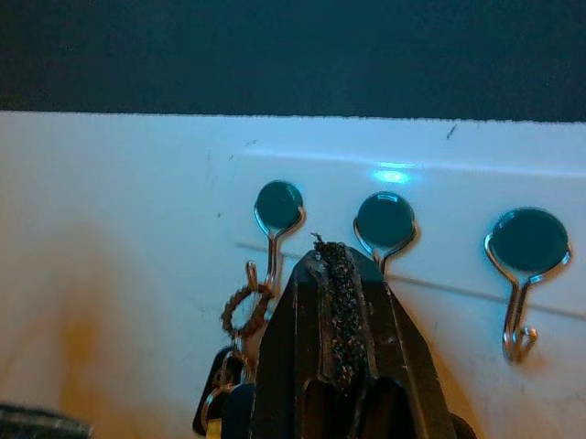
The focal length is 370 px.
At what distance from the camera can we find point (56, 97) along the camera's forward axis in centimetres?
21.9

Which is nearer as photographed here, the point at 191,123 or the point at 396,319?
the point at 396,319

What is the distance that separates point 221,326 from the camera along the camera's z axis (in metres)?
0.154

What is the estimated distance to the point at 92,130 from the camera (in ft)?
0.675

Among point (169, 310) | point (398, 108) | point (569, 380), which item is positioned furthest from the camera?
point (169, 310)

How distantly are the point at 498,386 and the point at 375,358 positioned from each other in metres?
0.064

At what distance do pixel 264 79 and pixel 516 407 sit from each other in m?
0.144

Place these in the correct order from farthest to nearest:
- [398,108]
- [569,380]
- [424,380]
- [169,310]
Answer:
1. [169,310]
2. [398,108]
3. [569,380]
4. [424,380]

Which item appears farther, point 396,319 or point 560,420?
point 560,420

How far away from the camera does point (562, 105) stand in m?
0.106

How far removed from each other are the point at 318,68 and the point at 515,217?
0.088 meters

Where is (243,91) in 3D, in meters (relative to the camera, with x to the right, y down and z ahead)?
(-0.023, -0.051, 0.159)

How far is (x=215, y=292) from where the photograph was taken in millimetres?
157

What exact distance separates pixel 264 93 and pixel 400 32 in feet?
0.188

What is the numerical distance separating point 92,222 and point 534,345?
0.680ft

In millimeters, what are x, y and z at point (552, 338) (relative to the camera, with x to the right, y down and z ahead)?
(70, 36, 101)

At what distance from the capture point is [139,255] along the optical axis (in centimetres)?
18.2

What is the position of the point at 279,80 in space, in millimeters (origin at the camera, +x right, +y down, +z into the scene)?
(-7, -53, 151)

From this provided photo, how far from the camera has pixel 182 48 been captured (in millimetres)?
174

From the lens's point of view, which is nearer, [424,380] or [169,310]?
[424,380]

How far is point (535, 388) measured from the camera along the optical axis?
0.335ft

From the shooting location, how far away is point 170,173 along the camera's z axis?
17.6cm
